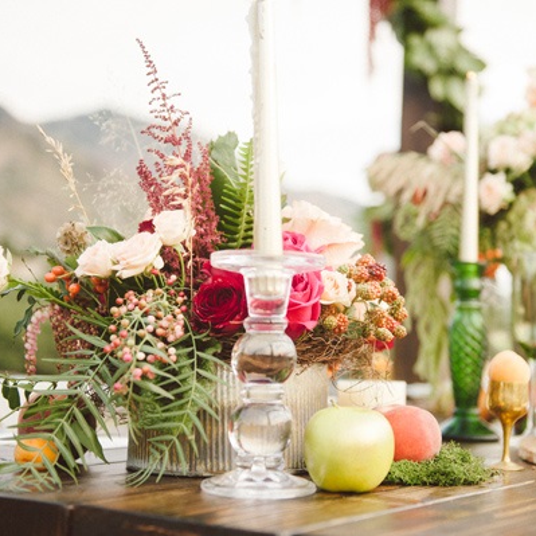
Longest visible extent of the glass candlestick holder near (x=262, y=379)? 0.7 ft
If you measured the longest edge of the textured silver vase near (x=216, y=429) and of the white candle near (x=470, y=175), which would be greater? the white candle
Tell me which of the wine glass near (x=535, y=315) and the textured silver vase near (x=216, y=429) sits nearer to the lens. the textured silver vase
